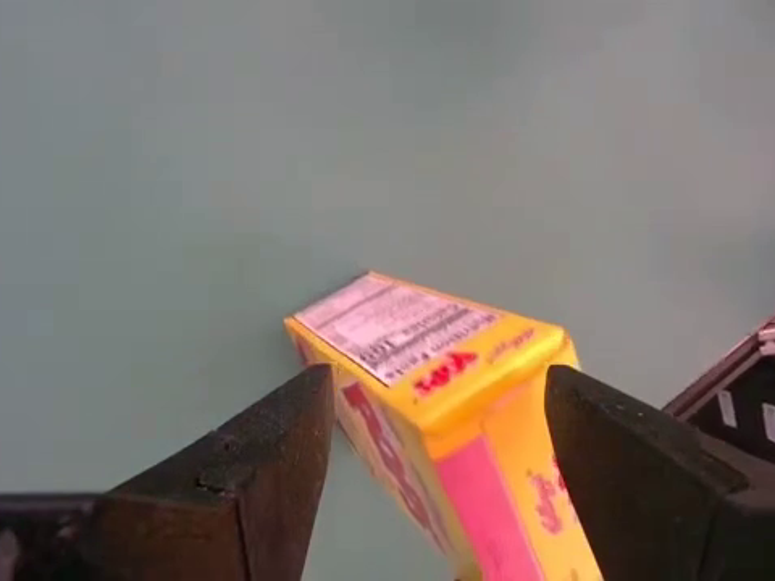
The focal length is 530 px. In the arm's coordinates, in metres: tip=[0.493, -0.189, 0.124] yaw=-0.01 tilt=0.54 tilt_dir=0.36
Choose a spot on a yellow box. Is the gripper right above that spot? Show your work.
Yellow box: at (428, 375)
Going straight down, the gripper lands at: (409, 370)
Offset right in the picture: about 0.005 m
Offset up in the picture: about -0.002 m
Picture right, in the arm's axes = (cos(yaw), sin(yaw)) = (cos(-0.01), sin(-0.01)) = (1.000, -0.010)
Picture up, in the arm's axes = (-sin(yaw), cos(yaw)) = (0.010, 1.000)
Move = offset right * picture right + offset up * picture up = 0.005 * (1.000, -0.010) + (-0.002) * (0.010, 1.000) = (0.005, -0.002) m
New position = tip + move = (0.493, -0.189) + (0.005, -0.002) = (0.498, -0.191) m
Distance to move = sqrt(0.005^2 + (-0.002)^2) = 0.005 m
Lined up (within 0.02 m)? 0.005 < 0.02, so yes
